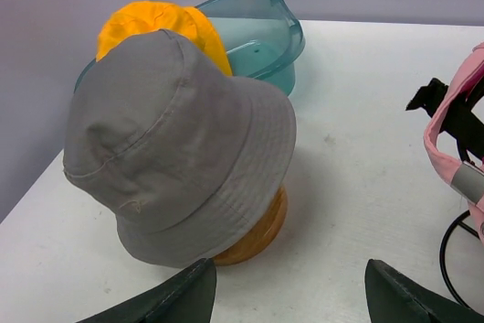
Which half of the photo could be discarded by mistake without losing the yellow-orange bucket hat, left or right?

Right.

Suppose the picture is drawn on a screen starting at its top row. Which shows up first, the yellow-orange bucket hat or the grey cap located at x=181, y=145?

The yellow-orange bucket hat.

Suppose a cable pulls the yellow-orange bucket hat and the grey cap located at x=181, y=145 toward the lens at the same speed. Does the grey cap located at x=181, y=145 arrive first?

Yes.

